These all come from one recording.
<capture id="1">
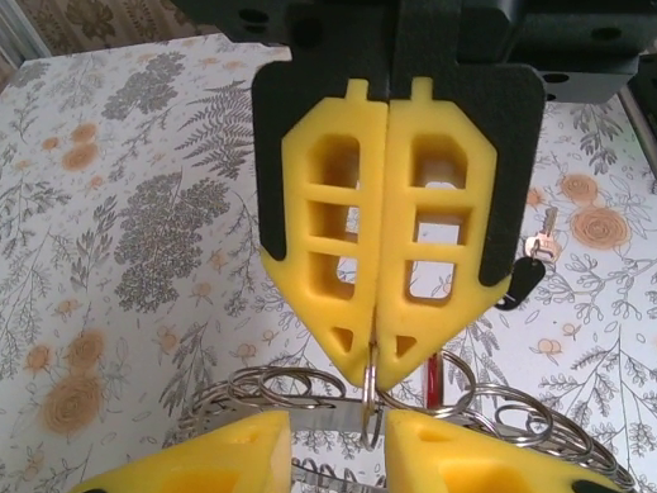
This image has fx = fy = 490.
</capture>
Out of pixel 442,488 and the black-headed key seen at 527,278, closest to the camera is pixel 442,488.
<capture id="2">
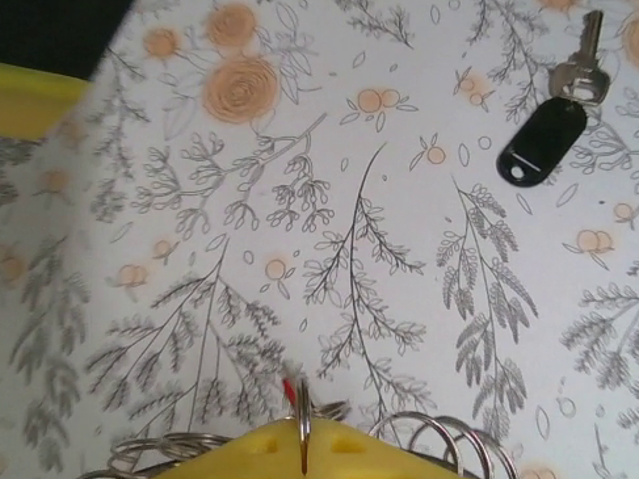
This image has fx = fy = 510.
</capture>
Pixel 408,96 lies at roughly 25.0cm from the camera.
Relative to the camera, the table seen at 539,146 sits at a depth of 23.2cm.
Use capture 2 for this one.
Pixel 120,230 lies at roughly 24.1cm from the camera.
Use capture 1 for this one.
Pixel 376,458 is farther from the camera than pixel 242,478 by 22.4cm.
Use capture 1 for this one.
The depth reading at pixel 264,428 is 8.1cm.
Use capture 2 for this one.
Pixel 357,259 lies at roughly 22.5cm from the camera.
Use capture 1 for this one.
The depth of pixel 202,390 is 33.7cm.
